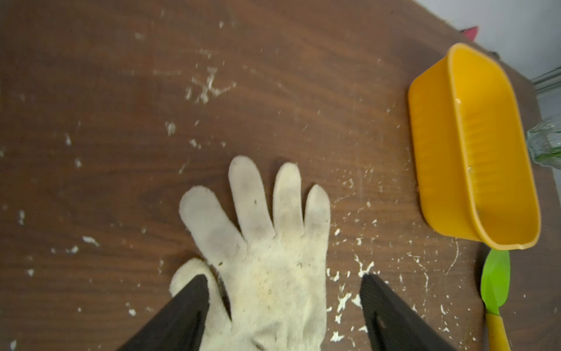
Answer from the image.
Input: Distance, please: fingertips to the white knit glove at pixel (273, 243).
Output: The gap is 82 millimetres.
